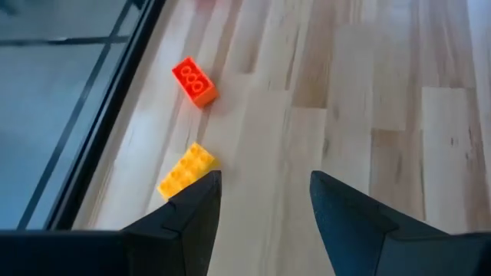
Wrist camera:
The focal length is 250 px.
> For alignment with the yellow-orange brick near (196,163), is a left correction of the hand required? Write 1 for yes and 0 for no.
1
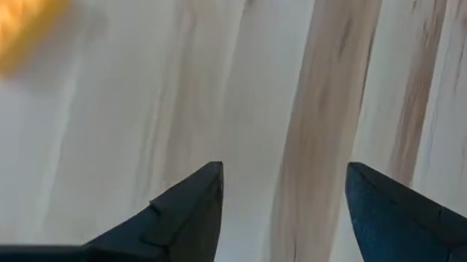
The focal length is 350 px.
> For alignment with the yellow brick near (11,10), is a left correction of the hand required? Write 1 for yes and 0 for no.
1
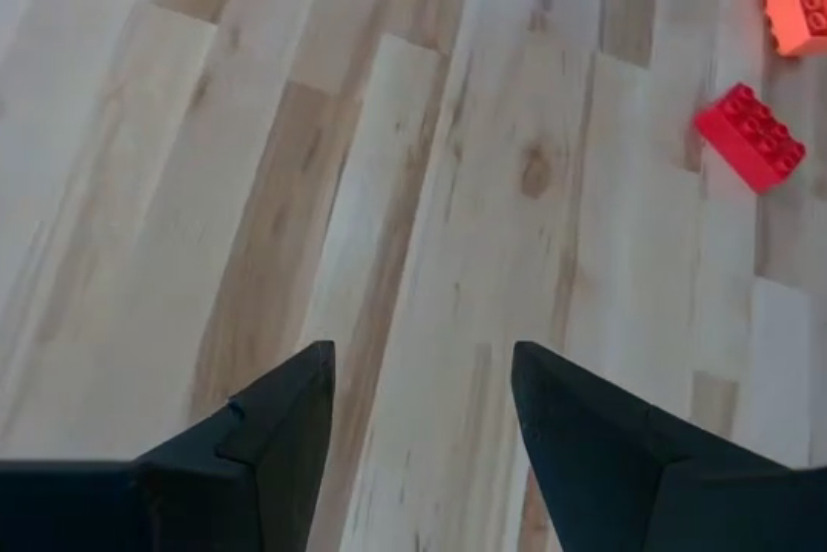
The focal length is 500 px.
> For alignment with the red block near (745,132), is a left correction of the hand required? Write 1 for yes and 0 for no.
0
